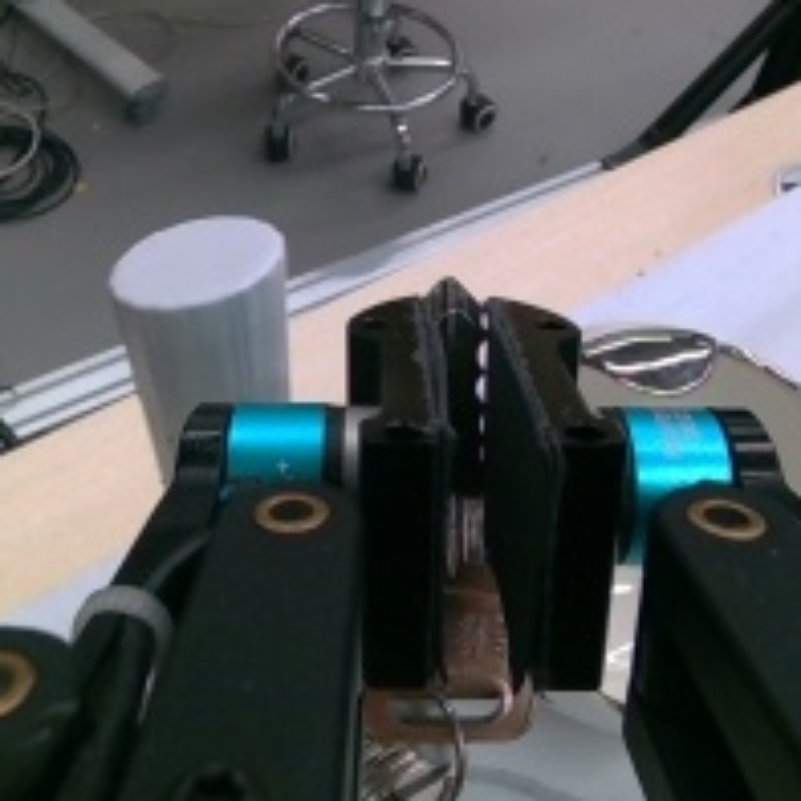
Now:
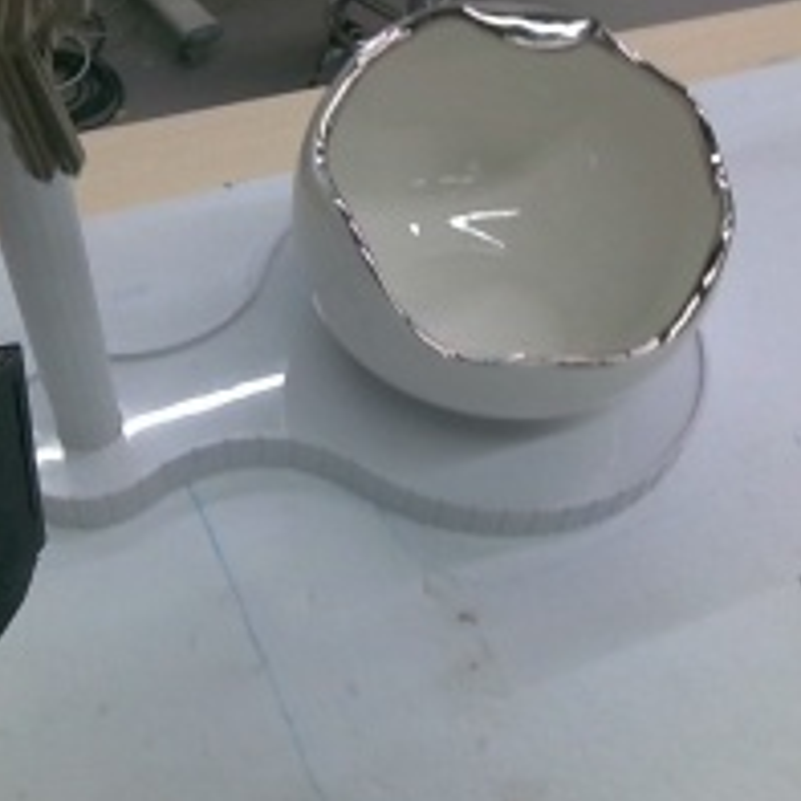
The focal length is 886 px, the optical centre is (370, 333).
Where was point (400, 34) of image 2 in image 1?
hidden
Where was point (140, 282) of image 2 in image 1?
hidden
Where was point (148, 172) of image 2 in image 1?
hidden
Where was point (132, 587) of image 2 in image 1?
out of view
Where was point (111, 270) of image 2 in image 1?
hidden
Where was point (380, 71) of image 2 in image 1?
hidden
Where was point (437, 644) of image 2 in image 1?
out of view
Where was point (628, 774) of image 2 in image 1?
out of view
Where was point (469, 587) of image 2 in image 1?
out of view
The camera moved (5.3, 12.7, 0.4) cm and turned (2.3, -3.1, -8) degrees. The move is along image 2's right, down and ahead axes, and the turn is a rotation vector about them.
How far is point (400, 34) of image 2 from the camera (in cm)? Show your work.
In image 1: hidden, so can't triangulate
Depth ~ 27.2 cm
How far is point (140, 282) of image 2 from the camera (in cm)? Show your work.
In image 1: hidden, so can't triangulate
Depth ~ 33.1 cm
